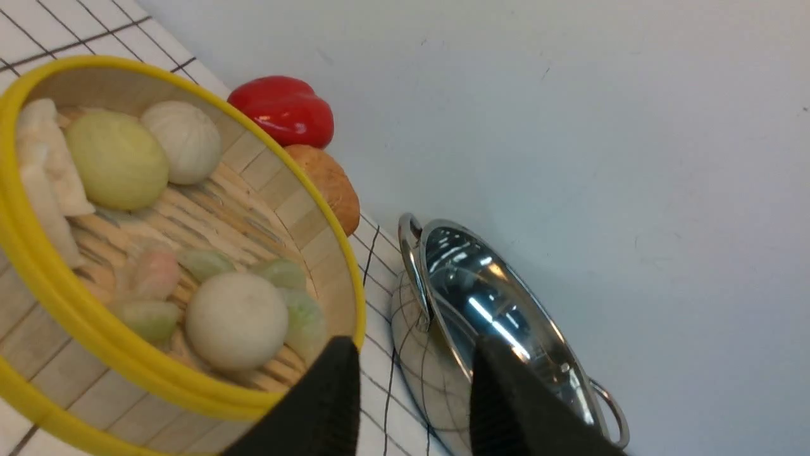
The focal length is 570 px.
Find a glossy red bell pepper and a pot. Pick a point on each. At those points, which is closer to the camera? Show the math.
Glossy red bell pepper: at (276, 100), depth ≈ 46.5 cm
Pot: at (462, 298), depth ≈ 60.6 cm
Depths: 46.5 < 60.6
Answer: glossy red bell pepper
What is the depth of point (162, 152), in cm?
31.4
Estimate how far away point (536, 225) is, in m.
0.622
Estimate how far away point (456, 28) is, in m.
0.516
